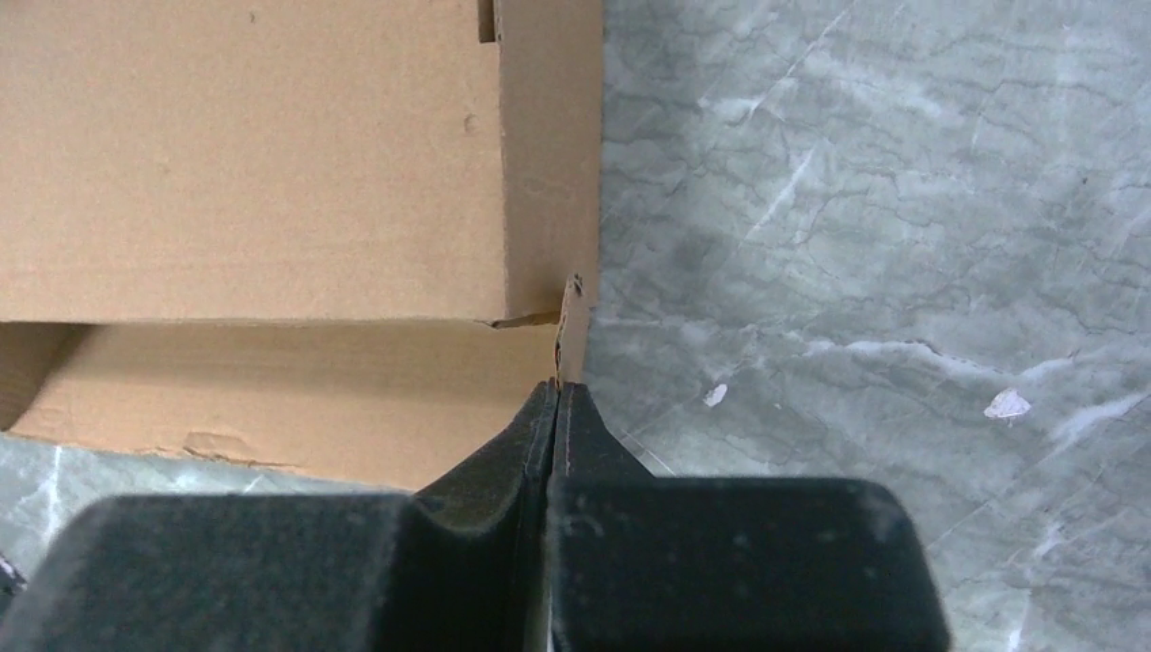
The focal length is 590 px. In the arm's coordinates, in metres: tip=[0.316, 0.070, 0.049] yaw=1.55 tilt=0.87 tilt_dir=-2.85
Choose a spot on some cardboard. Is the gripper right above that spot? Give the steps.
Cardboard: at (302, 170)
Spot straight below the gripper: (613, 375)
Offset right in the picture ≈ -0.060 m
Offset up in the picture ≈ 0.056 m
Picture right, in the arm's axes = (cos(yaw), sin(yaw)) = (cos(1.55), sin(1.55)) = (0.021, 1.000)
Picture up, in the arm's axes = (-sin(yaw), cos(yaw)) = (-1.000, 0.021)
Move = offset right · picture right + offset up · picture up = -0.060 · (0.021, 1.000) + 0.056 · (-1.000, 0.021) = (-0.057, -0.059) m
Goal = tip + move = (0.316, 0.070) + (-0.057, -0.059) = (0.259, 0.011) m
Length of the move = √((-0.057)² + (-0.059)²) = 0.082 m
Lined up (within 0.02 m)? 0.082 ≥ 0.02, so no
